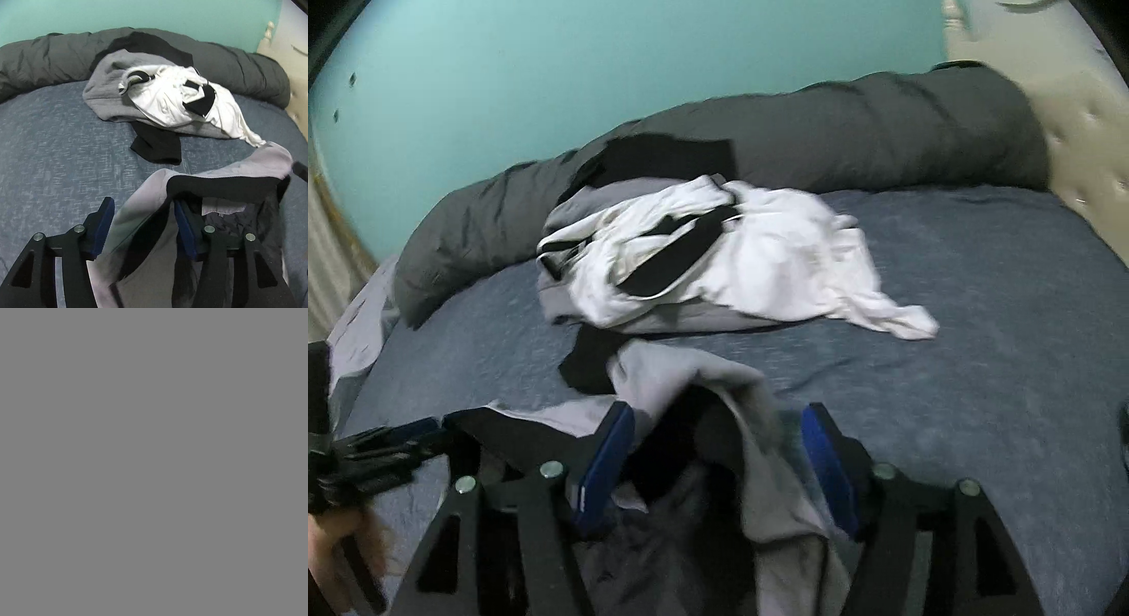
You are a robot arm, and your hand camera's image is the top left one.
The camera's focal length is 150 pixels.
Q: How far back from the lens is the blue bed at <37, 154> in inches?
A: 8.7 in.
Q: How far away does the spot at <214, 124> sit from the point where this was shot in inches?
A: 12.4 in.
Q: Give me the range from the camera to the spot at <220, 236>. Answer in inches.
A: 2.5 in.
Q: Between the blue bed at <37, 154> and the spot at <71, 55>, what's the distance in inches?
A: 12.9 in.
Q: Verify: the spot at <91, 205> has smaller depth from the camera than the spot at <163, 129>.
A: Yes.
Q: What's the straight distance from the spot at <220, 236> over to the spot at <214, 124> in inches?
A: 11.6 in.
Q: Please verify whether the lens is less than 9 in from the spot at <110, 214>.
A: Yes.
